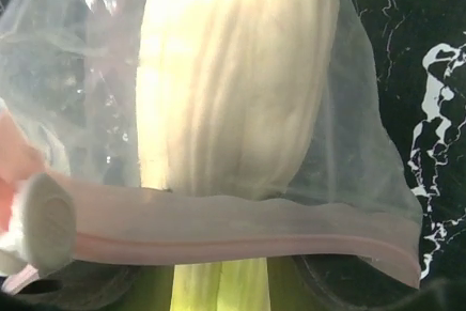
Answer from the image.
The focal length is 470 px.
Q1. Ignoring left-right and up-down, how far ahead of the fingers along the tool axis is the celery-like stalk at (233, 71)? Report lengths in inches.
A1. 0.2 inches

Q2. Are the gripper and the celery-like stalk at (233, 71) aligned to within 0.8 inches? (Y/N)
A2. N

